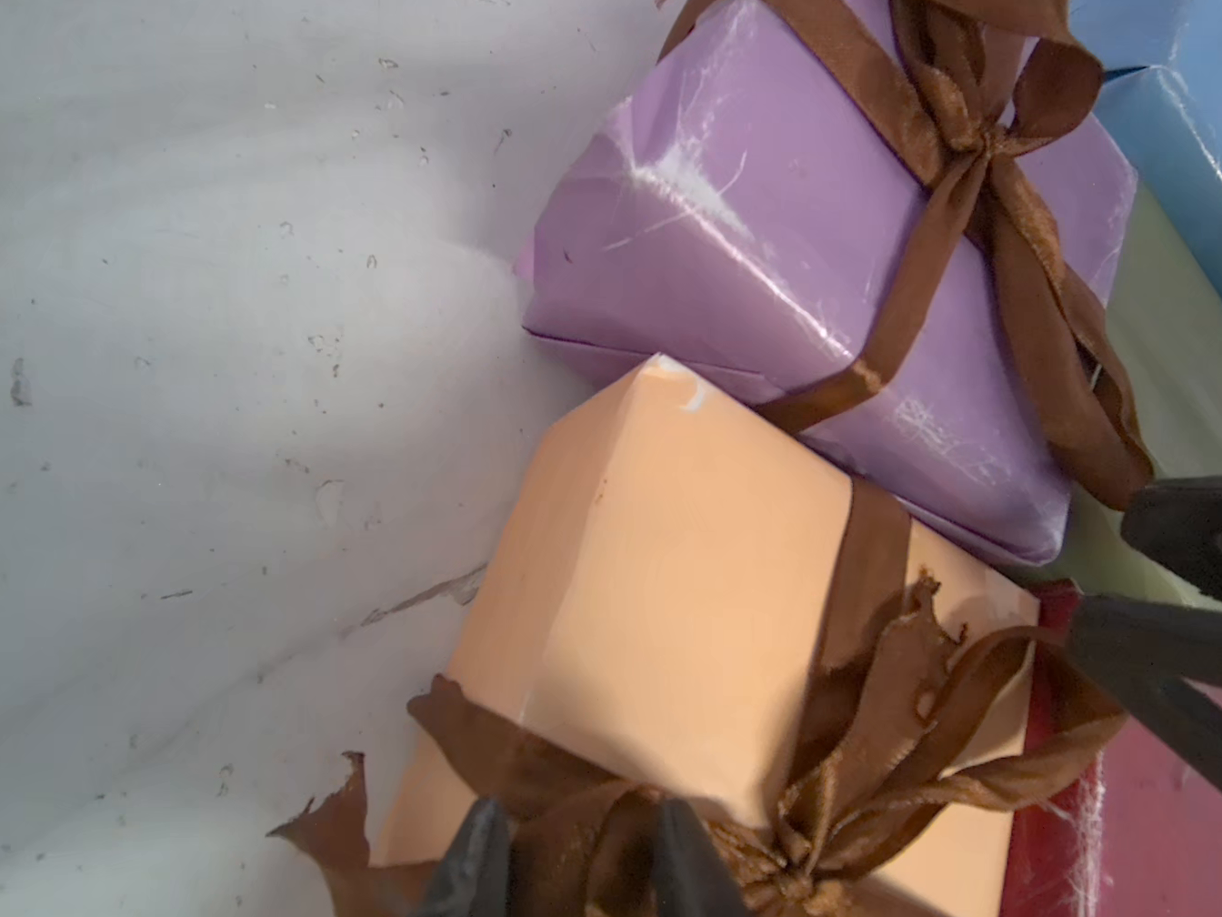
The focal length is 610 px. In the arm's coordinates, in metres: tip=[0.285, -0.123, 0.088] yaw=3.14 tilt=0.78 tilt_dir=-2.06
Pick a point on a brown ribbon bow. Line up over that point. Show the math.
Brown ribbon bow: pixel (936, 109)
Spot straight below the gripper: (593, 833)
Offset right in the picture: about 0.082 m
Offset up in the picture: about 0.139 m
Picture right, in the arm's axes = (cos(yaw), sin(yaw)) = (cos(3.14), sin(3.14)) = (-1.000, 0.002)
Picture up, in the arm's axes = (-sin(yaw), cos(yaw)) = (-0.002, -1.000)
Move = offset right * picture right + offset up * picture up = 0.082 * (-1.000, 0.002) + 0.139 * (-0.002, -1.000) = (-0.082, -0.139) m
Target = tip + move = (0.285, -0.123) + (-0.082, -0.139) = (0.203, -0.262) m
Length of the move = sqrt((-0.082)^2 + (-0.139)^2) = 0.161 m
Lined up before the move (within 0.02 m)? 0.161 >= 0.02, so no
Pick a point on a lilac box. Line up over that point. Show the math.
Lilac box: pixel (730, 215)
Spot straight below the gripper: (593, 833)
Offset right in the picture: about 0.024 m
Offset up in the picture: about 0.099 m
Picture right, in the arm's axes = (cos(yaw), sin(yaw)) = (cos(3.14), sin(3.14)) = (-1.000, 0.002)
Picture up, in the arm's axes = (-sin(yaw), cos(yaw)) = (-0.002, -1.000)
Move = offset right * picture right + offset up * picture up = 0.024 * (-1.000, 0.002) + 0.099 * (-0.002, -1.000) = (-0.024, -0.099) m
Target = tip + move = (0.285, -0.123) + (-0.024, -0.099) = (0.261, -0.222) m
Length of the move = sqrt((-0.024)^2 + (-0.099)^2) = 0.102 m
Lined up before the move (within 0.02 m)? 0.102 >= 0.02, so no
